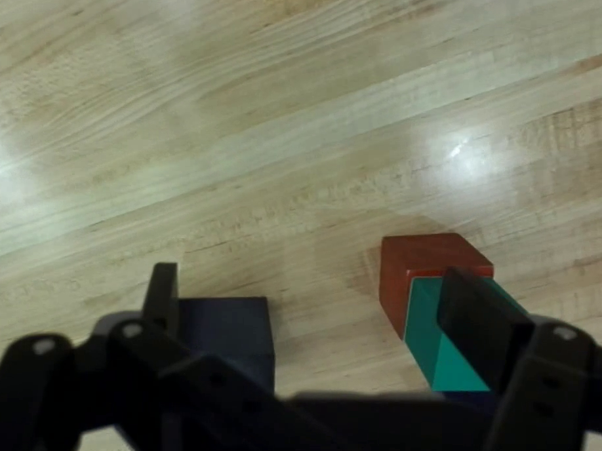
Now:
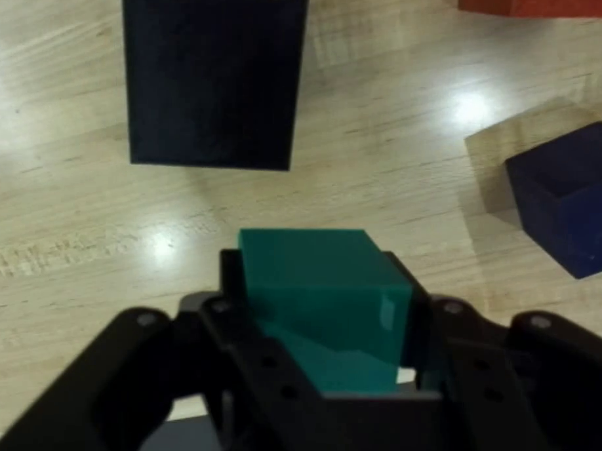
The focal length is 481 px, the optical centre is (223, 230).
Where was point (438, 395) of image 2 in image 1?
on the gripper
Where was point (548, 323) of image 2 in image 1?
on the gripper
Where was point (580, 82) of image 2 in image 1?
hidden
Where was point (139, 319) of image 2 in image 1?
on the gripper
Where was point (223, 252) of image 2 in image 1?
on the gripper
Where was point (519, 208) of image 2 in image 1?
hidden
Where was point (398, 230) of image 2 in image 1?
hidden
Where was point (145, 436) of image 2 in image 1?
on the gripper
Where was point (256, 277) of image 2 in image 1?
moved
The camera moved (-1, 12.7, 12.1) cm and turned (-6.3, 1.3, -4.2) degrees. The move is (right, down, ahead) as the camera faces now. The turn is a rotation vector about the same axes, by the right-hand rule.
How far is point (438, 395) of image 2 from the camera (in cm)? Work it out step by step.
Match in image 1: it moves with the camera, so can't triangulate
Depth by eye: about 9.6 cm
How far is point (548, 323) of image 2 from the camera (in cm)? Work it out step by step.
Match in image 1: it moves with the camera, so can't triangulate
Depth by eye: about 11.5 cm
